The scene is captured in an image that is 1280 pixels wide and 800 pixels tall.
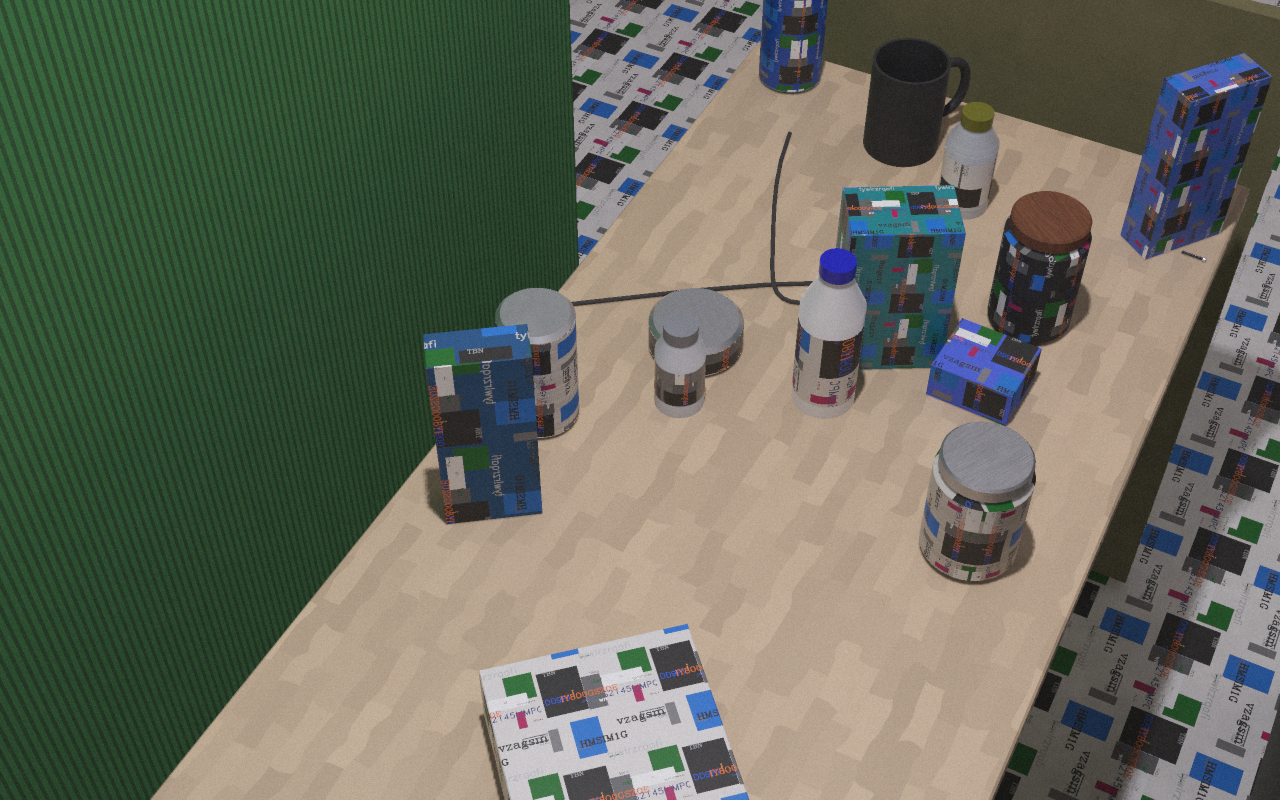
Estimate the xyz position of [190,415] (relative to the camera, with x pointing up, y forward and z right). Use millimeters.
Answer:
(-14, 1535, -409)

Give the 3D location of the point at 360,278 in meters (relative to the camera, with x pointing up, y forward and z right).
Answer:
(0.125, 1.731, -0.287)

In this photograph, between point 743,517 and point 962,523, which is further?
point 743,517

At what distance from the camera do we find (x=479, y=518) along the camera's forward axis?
1383 millimetres

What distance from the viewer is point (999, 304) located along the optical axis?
1.51m

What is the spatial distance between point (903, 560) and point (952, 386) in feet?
0.60

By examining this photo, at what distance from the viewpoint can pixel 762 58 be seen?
1767mm

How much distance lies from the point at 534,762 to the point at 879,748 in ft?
0.85

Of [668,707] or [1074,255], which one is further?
[1074,255]

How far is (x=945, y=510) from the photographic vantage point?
1296 mm

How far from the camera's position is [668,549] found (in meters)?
1.37

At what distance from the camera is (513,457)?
133.4 cm

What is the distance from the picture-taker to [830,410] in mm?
1456

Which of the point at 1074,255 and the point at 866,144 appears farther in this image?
the point at 866,144

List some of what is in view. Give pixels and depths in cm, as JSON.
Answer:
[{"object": "jar", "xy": [977, 501], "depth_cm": 127.4}]

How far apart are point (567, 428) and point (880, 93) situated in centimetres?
48.3

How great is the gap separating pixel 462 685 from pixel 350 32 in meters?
0.64

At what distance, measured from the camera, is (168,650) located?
5.388 ft
